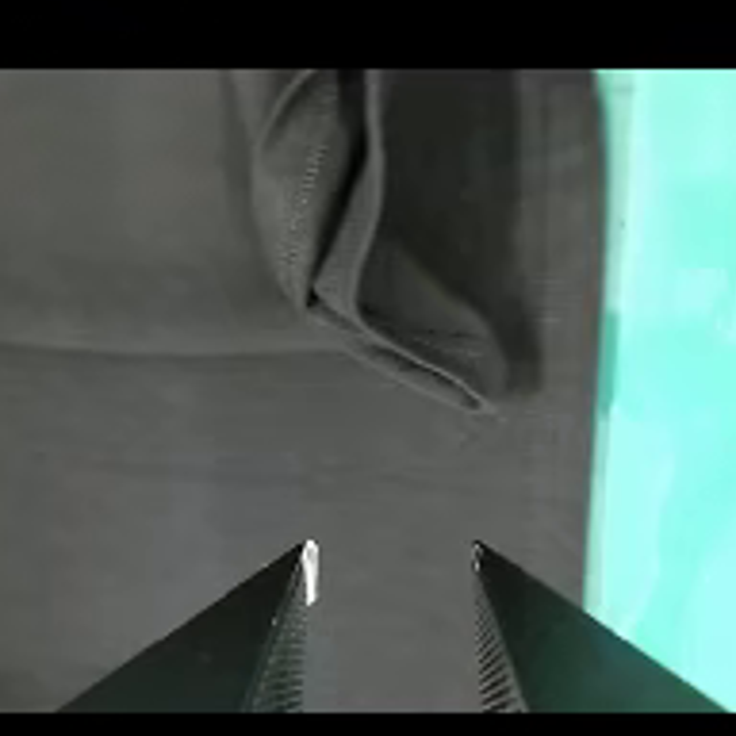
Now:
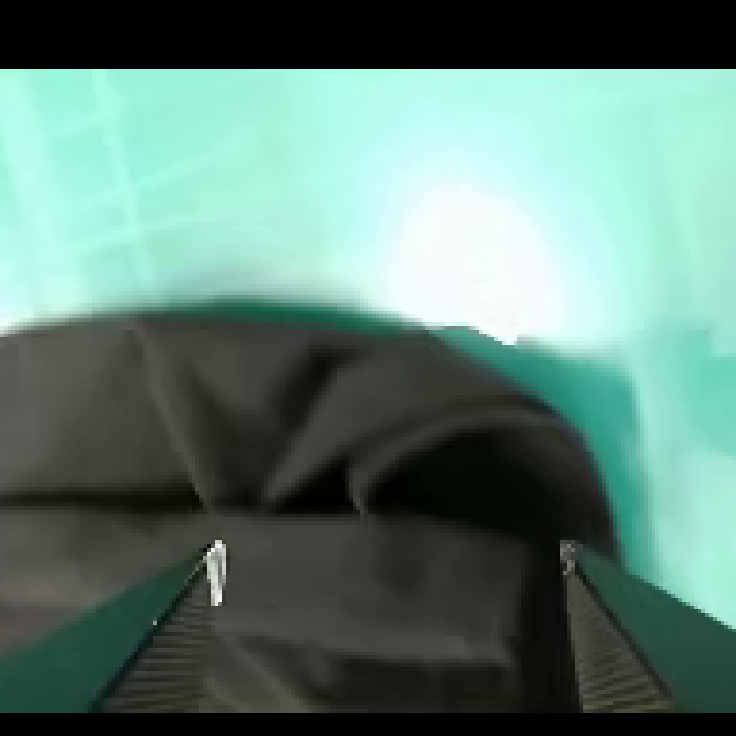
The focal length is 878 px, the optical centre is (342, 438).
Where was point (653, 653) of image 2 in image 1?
on the gripper
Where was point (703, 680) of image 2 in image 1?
on the gripper
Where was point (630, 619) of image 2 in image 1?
on the gripper
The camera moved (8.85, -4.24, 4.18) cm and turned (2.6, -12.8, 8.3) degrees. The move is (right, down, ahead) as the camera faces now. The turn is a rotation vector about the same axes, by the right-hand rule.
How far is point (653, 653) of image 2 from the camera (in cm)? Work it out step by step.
Same point in image 1: it moves with the camera, so can't triangulate
Depth by eye: about 13.1 cm
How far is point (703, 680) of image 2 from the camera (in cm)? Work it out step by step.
Same point in image 1: it moves with the camera, so can't triangulate
Depth by eye: about 11.7 cm
